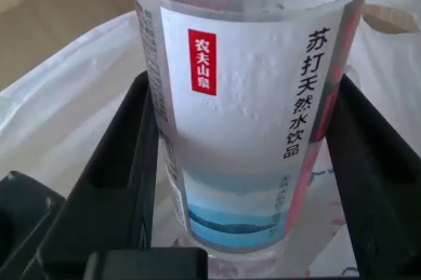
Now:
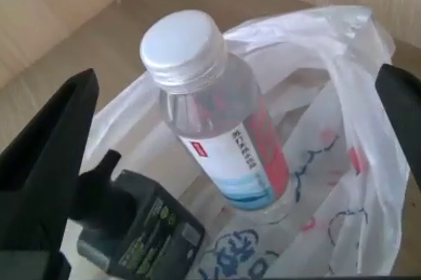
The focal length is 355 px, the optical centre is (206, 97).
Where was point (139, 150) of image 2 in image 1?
[66, 147]
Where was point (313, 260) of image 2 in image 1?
out of view
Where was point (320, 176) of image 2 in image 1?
[326, 209]
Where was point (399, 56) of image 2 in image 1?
out of view
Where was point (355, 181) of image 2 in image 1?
hidden
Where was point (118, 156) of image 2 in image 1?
out of view
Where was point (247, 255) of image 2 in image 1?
out of view
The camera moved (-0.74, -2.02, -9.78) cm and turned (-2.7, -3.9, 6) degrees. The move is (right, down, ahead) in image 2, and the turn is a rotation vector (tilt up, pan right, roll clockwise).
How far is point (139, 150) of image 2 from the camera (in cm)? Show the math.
Same point in image 1: (66, 147)
Lens distortion: small
Corrected for the turn = (66, 147) rotated by (2.7, 3.9, -6) degrees = (99, 142)
Disparity in x = 99 - 139 = -40 px
Pixels from centre = 99 - 206 = -107 px
Depth = (focal length * move right - pixels from centre * move ahead) / disparity = (355 * (-0.74) - (-107) * (-9.78)) / (-40) = (-262.7 - 1046.46) / (-40) = -1309.16 / (-40) = 32.7 cm
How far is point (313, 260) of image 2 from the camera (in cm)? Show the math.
Same point in image 1: out of view, so can't triangulate
Depth by eye: about 26.4 cm
